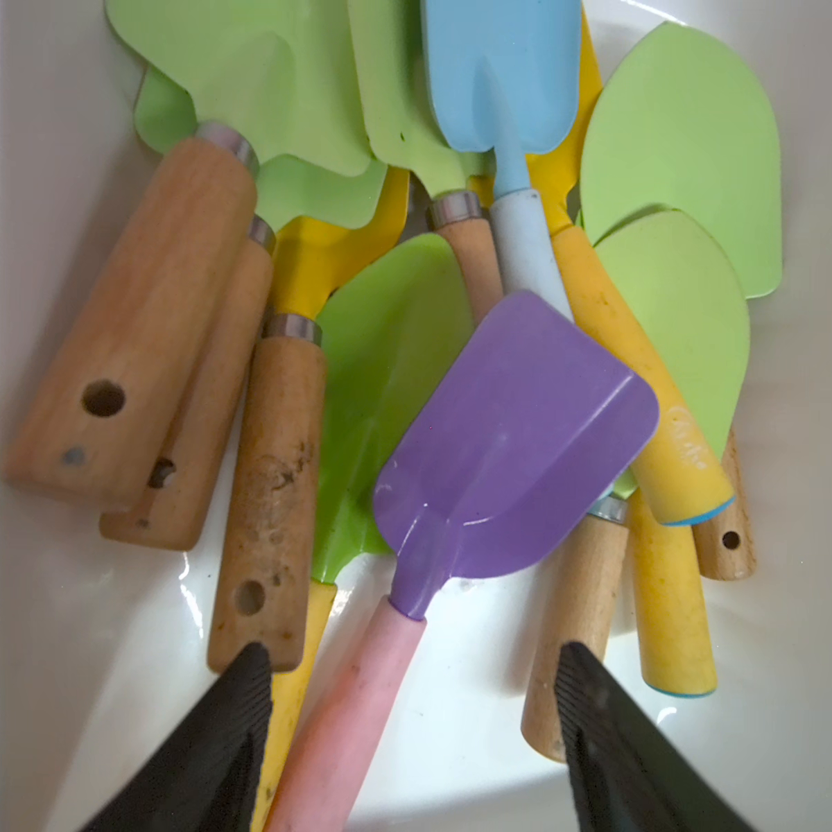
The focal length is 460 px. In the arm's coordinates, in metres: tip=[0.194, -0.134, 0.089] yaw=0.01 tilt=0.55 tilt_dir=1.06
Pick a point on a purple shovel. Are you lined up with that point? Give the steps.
Purple shovel: pixel (516, 432)
Spot straight below the gripper: (354, 564)
Error right in the picture ≈ 0.041 m
Error up in the picture ≈ 0.044 m
Picture right, in the arm's axes = (cos(yaw), sin(yaw)) = (cos(0.01), sin(0.01)) = (1.000, 0.010)
Picture up, in the arm's axes = (-sin(yaw), cos(yaw)) = (-0.010, 1.000)
Move = error right × picture right + error up × picture up = 0.041 × (1.000, 0.010) + 0.044 × (-0.010, 1.000) = (0.041, 0.044) m
Goal = tip + move = (0.194, -0.134) + (0.041, 0.044) = (0.235, -0.090) m
Length of the move = √(0.041² + 0.044²) = 0.060 m
Lined up (within 0.02 m)? 0.060 ≥ 0.02, so no
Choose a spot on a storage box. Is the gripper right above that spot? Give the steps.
Storage box: pixel (826, 432)
Spot straight below the gripper: (354, 564)
Error right in the picture ≈ 0.161 m
Error up in the picture ≈ 0.042 m
Picture right, in the arm's axes = (cos(yaw), sin(yaw)) = (cos(0.01), sin(0.01)) = (1.000, 0.010)
Picture up, in the arm's axes = (-sin(yaw), cos(yaw)) = (-0.010, 1.000)
Move = error right × picture right + error up × picture up = 0.161 × (1.000, 0.010) + 0.042 × (-0.010, 1.000) = (0.161, 0.044) m
Goal = tip + move = (0.194, -0.134) + (0.161, 0.044) = (0.355, -0.090) m
Length of the move = √(0.161² + 0.044²) = 0.167 m
Lined up (within 0.02 m)? 0.167 ≥ 0.02, so no
